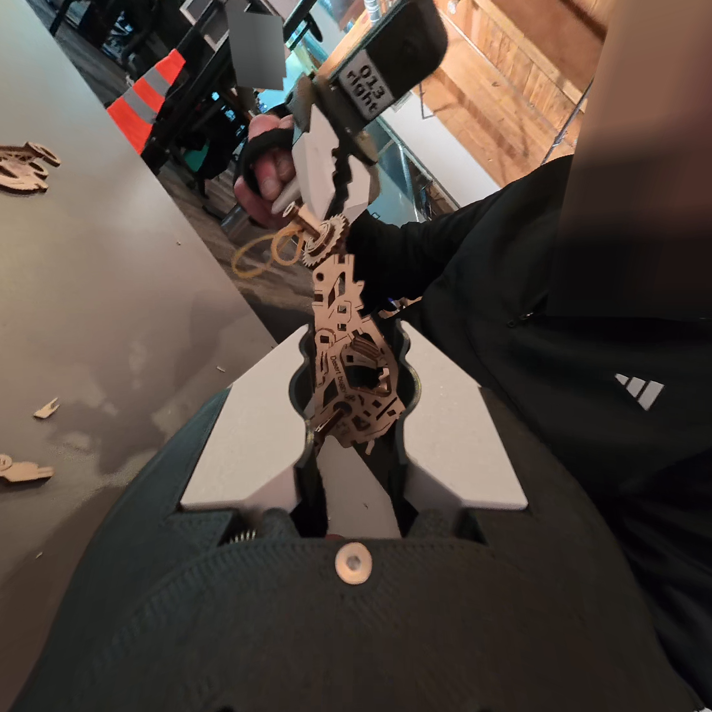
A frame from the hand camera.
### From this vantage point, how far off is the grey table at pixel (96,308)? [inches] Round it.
6 in

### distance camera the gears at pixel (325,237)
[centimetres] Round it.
16 cm

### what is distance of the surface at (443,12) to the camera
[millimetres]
3945 mm

